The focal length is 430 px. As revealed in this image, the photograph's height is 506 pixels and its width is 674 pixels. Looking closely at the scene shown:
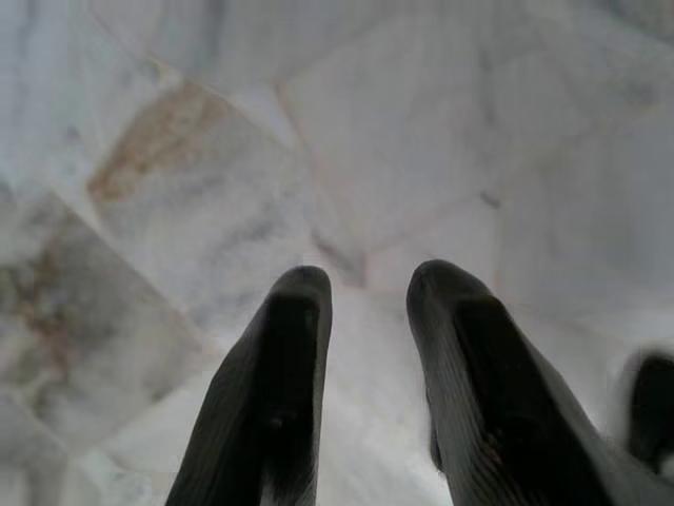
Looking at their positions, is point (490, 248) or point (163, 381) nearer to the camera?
point (490, 248)

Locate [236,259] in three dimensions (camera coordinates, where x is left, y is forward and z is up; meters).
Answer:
(0.170, 0.705, -0.010)

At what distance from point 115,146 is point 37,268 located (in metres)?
0.28

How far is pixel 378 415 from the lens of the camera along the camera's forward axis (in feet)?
2.17

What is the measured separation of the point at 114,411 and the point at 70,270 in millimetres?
273

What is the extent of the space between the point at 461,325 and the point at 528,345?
0.01 meters

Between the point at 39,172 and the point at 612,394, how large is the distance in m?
1.05

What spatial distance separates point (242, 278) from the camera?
0.70 meters

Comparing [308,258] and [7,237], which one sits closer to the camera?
[308,258]

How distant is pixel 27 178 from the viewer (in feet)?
2.67

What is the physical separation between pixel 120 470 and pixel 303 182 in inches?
24.23

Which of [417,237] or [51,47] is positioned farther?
[51,47]

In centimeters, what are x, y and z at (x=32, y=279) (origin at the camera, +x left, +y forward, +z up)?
(58.8, 81.3, -4.9)

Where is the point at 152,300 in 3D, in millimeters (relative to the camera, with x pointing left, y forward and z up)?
(325, 740, -81)

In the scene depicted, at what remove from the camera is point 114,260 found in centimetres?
76.4

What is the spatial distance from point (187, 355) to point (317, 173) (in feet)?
1.23

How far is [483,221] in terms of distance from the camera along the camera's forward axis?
0.65m

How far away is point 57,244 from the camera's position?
2.625ft

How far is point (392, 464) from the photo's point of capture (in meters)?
0.66

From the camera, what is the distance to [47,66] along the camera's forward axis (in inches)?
32.06

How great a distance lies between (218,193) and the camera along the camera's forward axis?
0.71m
